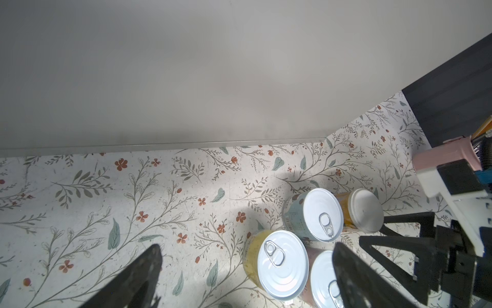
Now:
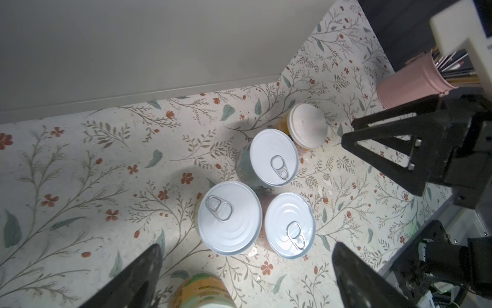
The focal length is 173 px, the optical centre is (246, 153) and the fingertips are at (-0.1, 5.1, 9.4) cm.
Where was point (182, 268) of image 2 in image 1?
[228, 301]
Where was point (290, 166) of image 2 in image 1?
[335, 225]
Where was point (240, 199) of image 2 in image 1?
[291, 249]
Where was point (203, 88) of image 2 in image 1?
[262, 141]
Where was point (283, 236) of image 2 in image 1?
[325, 292]
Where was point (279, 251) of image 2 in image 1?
[321, 307]
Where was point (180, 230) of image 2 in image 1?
[231, 263]
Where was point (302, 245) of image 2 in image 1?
[342, 306]
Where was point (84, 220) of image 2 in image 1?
[162, 238]
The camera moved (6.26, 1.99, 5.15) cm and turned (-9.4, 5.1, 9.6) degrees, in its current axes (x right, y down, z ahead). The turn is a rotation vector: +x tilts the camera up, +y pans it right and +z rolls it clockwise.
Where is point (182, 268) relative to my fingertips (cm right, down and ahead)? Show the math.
In image 1: (228, 301)
Lens distortion: small
Without the rotation = (228, 301) rotated by (9.4, -5.1, -9.6) degrees = (235, 260)
Parallax in x = 235 - 182 = 53 px
Pixels from centre = 235 - 246 = -11 px
Depth = (focal length * move right - pixels from centre * move ahead) / parallax = (173 * 6.26 - (-11) * 5.15) / 53 = (1082.98 - (-56.65)) / 53 = 1139.63 / 53 = 21.5 cm
Right of the camera ≈ -7.9 cm
Down from the camera ≈ 13.3 cm
Offset = (right, down, depth) - fingertips = (-7.9, 13.3, 21.5) - (-0.1, 5.1, 9.4) = (-7.8, 8.2, 12.1) cm
Would the fingertips close on that exact spot? no
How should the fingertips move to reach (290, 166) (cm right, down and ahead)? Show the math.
In image 1: (335, 225)
Lens distortion: small
Without the rotation = (335, 225) rotated by (9.4, -5.1, -9.6) degrees = (320, 178)
Parallax in x = 320 - 290 = 30 px
Pixels from centre = 320 - 246 = 74 px
Depth = (focal length * move right - pixels from centre * move ahead) / parallax = (173 * 6.26 - 74 * 5.15) / 30 = (1082.98 - 381.1) / 30 = 701.88 / 30 = 23.4 cm
Right of the camera ≈ 5.9 cm
Down from the camera ≈ 1.6 cm
Offset = (right, down, depth) - fingertips = (5.9, 1.6, 23.4) - (-0.1, 5.1, 9.4) = (6.0, -3.5, 14.0) cm
Would the fingertips close on that exact spot? no
